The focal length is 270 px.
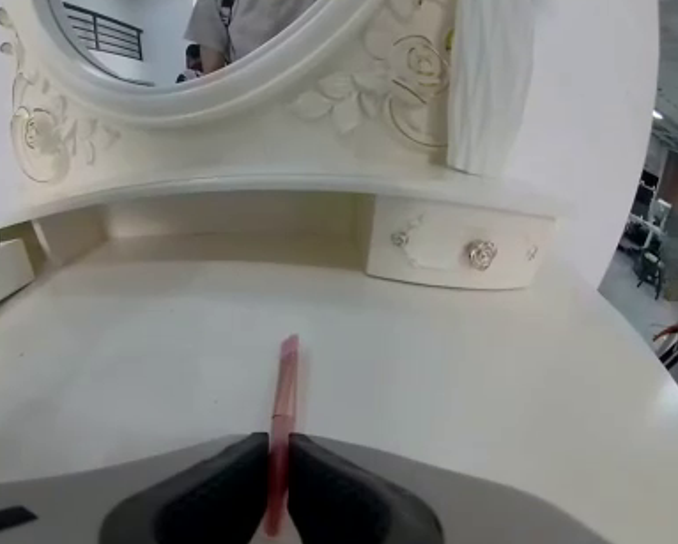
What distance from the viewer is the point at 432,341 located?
0.182 m

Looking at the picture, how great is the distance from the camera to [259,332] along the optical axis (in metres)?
0.176

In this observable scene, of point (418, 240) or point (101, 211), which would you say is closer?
point (418, 240)

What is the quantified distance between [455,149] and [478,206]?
7.8cm

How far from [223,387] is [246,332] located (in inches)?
1.90

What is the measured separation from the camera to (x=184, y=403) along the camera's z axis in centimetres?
11.9

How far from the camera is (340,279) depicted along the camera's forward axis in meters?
0.244

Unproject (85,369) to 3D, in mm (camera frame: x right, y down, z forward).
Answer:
(-168, 63, 122)

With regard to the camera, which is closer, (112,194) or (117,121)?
(112,194)

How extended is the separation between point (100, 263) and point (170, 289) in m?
0.147

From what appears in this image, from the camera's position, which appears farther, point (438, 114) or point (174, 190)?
point (438, 114)

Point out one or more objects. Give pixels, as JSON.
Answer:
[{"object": "stick", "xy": [285, 415]}]

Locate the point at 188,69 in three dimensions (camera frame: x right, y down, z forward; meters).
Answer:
(-0.165, -0.250, 0.253)

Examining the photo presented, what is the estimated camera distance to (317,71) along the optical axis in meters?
0.248

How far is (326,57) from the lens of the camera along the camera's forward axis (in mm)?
238

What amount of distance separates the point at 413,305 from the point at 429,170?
0.132m

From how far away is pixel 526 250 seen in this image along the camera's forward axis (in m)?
0.225

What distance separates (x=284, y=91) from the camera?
0.253 meters
